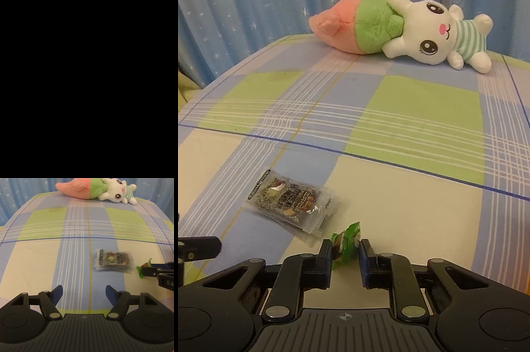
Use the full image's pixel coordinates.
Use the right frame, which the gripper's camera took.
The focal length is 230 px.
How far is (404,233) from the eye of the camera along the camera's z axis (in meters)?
0.18

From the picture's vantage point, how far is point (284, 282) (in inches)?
2.72

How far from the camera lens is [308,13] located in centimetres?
57.5

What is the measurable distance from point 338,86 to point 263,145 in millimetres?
147

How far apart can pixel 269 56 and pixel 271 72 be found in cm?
12.4

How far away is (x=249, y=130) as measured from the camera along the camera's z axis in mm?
301

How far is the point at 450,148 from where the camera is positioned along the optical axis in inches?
9.09

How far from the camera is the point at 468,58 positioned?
1.085 ft

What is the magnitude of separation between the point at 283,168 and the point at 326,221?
0.278ft

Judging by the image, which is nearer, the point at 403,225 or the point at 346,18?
the point at 403,225

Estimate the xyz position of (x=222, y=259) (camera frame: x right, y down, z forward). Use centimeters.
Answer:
(-12.2, 7.7, 18.2)

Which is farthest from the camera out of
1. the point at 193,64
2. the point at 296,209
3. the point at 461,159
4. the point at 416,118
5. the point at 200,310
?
the point at 193,64

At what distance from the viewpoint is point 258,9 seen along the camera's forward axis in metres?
0.61

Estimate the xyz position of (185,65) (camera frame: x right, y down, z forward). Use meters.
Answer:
(-0.916, -0.633, 0.925)

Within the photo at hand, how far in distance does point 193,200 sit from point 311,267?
0.23m

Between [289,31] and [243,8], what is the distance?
0.740 feet

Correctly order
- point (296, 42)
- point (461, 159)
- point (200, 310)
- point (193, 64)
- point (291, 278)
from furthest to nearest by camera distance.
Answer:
point (193, 64)
point (296, 42)
point (461, 159)
point (291, 278)
point (200, 310)

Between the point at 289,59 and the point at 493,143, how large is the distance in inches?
17.03

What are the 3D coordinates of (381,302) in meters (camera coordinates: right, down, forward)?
(0.020, 0.090, 0.148)

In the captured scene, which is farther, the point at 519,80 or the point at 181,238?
the point at 519,80

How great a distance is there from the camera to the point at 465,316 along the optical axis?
50 mm

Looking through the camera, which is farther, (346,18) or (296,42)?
(296,42)

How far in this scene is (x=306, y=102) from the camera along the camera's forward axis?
319 millimetres
